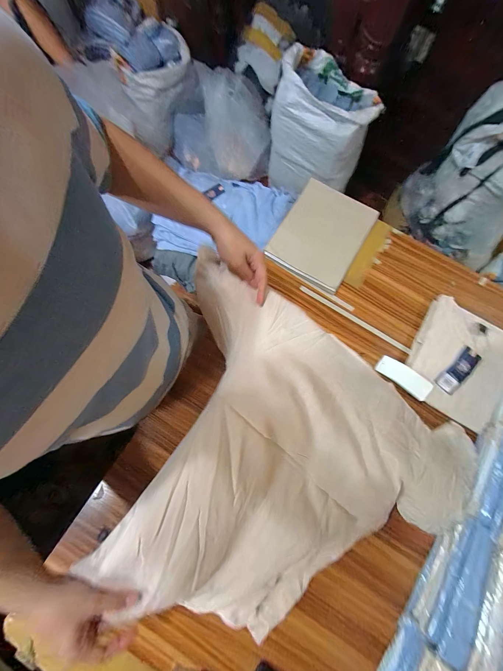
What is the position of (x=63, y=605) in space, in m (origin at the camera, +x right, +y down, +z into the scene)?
(-0.266, 0.382, 0.346)

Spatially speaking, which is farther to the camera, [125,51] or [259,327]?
[125,51]

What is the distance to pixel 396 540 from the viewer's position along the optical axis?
51.3 centimetres

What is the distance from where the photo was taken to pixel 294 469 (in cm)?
49.9

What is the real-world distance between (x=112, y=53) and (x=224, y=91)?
59.2cm

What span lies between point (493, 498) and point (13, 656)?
956mm

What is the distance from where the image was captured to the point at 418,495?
1.533 feet

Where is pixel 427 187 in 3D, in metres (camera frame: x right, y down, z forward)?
(0.851, -0.718, 1.184)

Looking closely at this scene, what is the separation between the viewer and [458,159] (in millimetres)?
1035

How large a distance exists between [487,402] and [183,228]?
3.234 ft

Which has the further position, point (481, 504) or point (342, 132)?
point (342, 132)

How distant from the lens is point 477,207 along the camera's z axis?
41.41 inches

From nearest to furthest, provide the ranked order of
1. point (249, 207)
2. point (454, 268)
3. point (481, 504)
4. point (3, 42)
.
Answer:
point (3, 42), point (481, 504), point (454, 268), point (249, 207)

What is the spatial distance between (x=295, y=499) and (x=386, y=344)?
414mm

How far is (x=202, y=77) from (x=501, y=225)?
1.559 m

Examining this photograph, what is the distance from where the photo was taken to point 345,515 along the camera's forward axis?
0.492 meters

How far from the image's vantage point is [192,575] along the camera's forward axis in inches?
16.49

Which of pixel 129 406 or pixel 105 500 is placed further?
pixel 105 500

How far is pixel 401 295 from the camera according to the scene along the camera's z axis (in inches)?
25.08

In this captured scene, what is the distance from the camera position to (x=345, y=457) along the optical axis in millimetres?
485

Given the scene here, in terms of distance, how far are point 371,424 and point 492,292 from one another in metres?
0.503

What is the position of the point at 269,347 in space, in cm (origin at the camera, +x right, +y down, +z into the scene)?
(3.6, 2.5, 49.1)

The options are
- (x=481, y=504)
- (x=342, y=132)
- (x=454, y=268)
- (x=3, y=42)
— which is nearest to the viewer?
(x=3, y=42)
